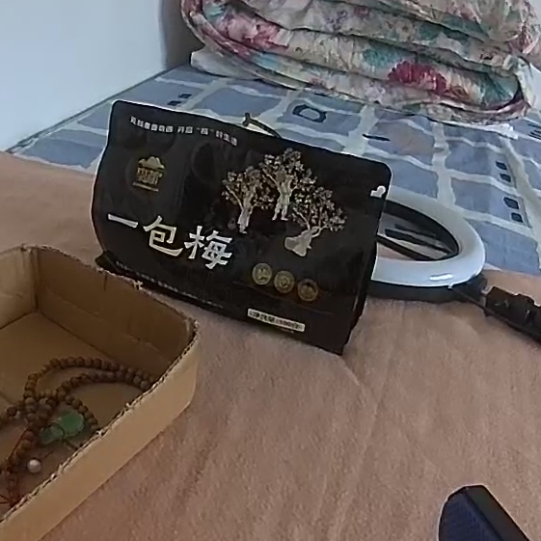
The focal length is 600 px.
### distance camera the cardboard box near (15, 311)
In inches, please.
17.8

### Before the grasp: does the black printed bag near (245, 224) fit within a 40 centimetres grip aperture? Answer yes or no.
yes

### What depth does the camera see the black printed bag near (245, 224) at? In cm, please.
45.4

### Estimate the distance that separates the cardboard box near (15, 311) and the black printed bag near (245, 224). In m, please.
0.190

